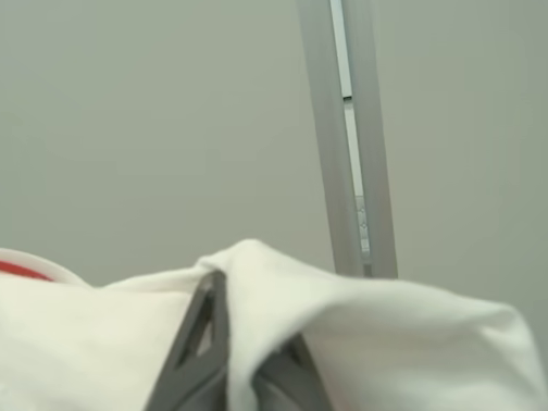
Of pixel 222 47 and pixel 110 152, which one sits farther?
pixel 110 152

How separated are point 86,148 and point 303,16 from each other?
1.199 ft

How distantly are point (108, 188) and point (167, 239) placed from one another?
0.398ft

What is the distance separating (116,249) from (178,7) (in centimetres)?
36.0

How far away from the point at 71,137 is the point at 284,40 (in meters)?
0.350

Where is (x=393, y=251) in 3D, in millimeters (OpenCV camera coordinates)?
(151, 60, 701)

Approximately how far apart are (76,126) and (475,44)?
1.788ft

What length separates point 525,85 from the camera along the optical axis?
63.3cm

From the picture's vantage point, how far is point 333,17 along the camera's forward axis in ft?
2.199

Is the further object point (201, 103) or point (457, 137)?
point (201, 103)

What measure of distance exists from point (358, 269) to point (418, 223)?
0.305ft

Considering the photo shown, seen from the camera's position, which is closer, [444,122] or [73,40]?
[444,122]

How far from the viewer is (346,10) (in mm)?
666

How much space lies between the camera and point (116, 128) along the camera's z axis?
772 mm

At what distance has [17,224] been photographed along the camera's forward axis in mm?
847

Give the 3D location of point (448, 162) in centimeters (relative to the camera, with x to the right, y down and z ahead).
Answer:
(20.6, -5.0, 66.7)

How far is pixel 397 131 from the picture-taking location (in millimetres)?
675

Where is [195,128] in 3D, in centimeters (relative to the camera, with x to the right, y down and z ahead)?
(-10.8, -10.5, 74.1)

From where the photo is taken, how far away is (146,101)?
753mm

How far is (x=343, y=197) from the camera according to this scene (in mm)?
704

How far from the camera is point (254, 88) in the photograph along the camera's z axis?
2.329 ft
